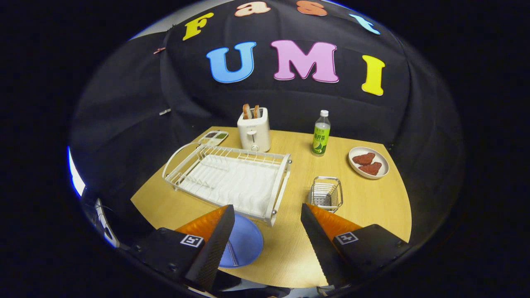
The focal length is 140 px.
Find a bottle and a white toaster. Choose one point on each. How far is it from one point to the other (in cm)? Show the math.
Bottle: at (323, 125), depth ≈ 45.5 cm
White toaster: at (254, 128), depth ≈ 49.7 cm
Offset across the image ≈ 25.0 cm
Depth offset = 49.7 − 45.5 = 4.2 cm
Distance = √(offset across the image² + depth offset²) = √(25.0² + 4.2²) = 25.4 cm
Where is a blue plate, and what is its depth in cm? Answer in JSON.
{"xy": [243, 247], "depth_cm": 24.1}
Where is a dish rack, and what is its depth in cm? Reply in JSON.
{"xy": [238, 177], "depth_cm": 45.3}
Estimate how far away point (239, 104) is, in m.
0.747
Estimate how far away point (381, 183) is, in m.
0.361
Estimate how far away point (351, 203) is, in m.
0.327
